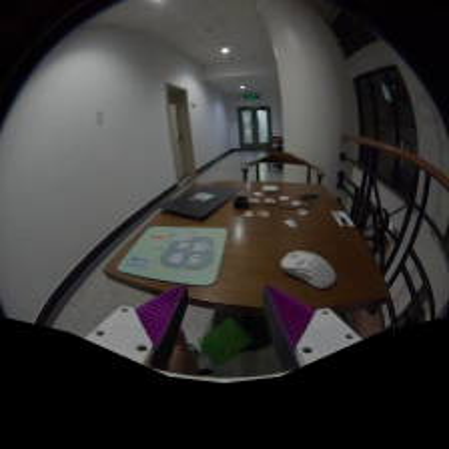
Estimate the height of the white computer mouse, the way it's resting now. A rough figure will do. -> 0.04 m
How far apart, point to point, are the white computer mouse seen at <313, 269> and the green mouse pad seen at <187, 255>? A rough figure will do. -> 0.29 m
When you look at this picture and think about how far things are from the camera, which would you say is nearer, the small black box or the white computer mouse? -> the white computer mouse
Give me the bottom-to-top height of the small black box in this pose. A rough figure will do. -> 0.03 m
